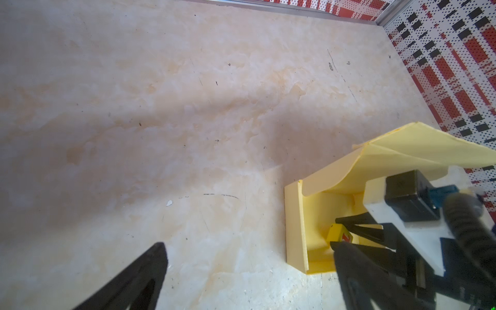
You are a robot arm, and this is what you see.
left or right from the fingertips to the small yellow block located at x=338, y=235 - Right
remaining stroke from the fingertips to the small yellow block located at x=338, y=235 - 11.3 cm
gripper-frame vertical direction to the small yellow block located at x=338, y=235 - Down
